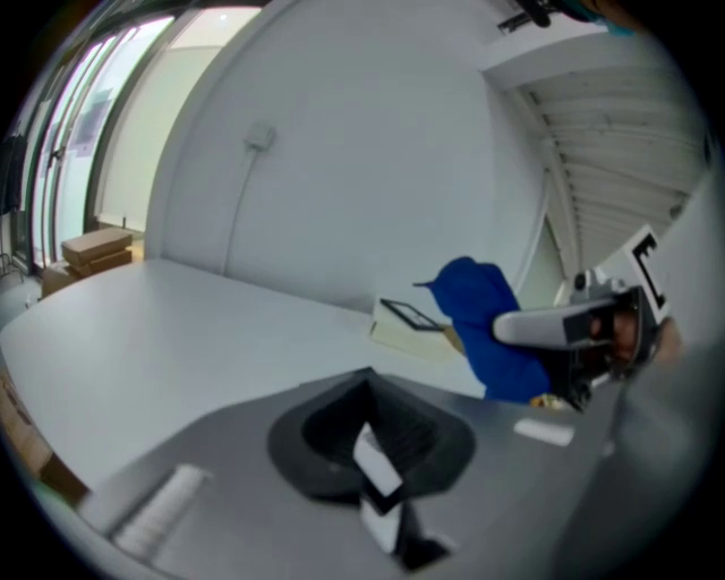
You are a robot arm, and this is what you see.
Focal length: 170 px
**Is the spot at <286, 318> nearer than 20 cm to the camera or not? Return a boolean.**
false

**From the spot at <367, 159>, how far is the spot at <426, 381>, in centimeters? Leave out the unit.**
73.7

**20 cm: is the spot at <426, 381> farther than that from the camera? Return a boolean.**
true

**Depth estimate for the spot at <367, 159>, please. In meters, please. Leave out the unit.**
0.546

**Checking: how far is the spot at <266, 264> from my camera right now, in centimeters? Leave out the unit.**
56.7

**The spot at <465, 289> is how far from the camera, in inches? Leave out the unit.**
5.0

